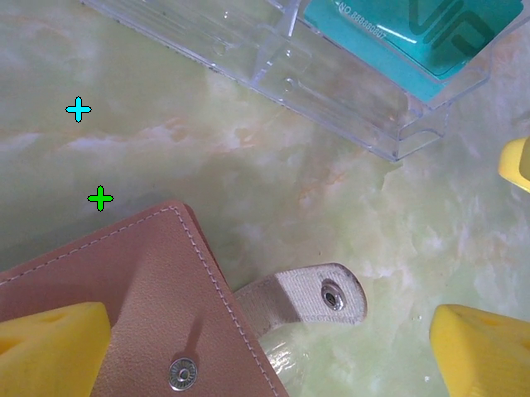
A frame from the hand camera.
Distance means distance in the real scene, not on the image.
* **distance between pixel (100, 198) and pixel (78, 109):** 3.2 centimetres
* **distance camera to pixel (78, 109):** 11.3 centimetres
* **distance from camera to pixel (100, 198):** 11.2 centimetres
